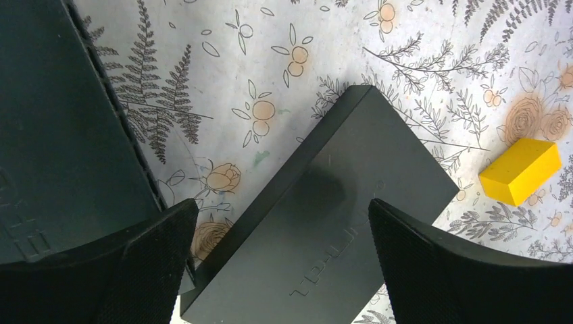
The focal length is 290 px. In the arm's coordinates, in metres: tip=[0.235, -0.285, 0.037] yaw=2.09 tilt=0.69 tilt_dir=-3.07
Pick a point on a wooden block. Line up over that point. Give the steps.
Wooden block: pixel (526, 165)
Going straight down, the gripper lands at: (282, 200)
Error right in the picture: about 0.187 m
Error up in the picture: about 0.003 m
Picture right, in the arm's axes = (cos(yaw), sin(yaw)) = (cos(2.09), sin(2.09)) = (-0.496, 0.868)
Picture up, in the arm's axes = (-sin(yaw), cos(yaw)) = (-0.868, -0.496)
Move = error right * picture right + error up * picture up = 0.187 * (-0.496, 0.868) + 0.003 * (-0.868, -0.496) = (-0.095, 0.161) m
Goal = tip + move = (0.235, -0.285) + (-0.095, 0.161) = (0.140, -0.124) m
Distance to move = sqrt((-0.095)^2 + 0.161^2) = 0.187 m
Lined up already (within 0.02 m)? 0.187 >= 0.02, so no
